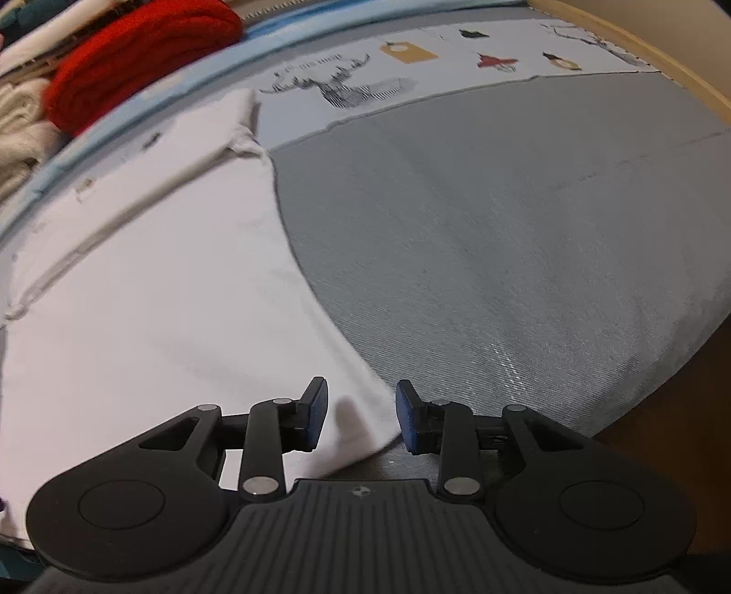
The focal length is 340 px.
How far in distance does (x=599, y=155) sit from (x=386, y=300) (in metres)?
0.274

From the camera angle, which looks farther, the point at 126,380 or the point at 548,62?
the point at 548,62

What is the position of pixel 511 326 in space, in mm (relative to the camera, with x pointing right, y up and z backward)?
(92, -12, -196)

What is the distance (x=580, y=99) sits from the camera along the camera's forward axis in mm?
318

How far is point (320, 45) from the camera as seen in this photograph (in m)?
0.520

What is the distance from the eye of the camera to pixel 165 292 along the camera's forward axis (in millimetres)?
261

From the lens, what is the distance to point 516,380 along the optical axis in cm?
18.0

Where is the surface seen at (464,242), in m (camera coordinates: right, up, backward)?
(0.072, 0.045, -0.233)

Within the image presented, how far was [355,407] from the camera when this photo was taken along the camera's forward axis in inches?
7.34

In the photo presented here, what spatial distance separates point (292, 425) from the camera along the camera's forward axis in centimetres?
9.7

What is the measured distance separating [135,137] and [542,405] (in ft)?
2.381

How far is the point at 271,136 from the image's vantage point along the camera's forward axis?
35.5cm

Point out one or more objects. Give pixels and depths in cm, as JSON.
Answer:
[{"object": "red folded cloth", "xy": [137, 60], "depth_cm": 53.4}]

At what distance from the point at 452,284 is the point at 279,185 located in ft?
0.619

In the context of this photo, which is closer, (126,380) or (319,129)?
(126,380)

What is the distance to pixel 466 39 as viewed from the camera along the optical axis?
0.451 metres

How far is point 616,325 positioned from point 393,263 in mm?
162
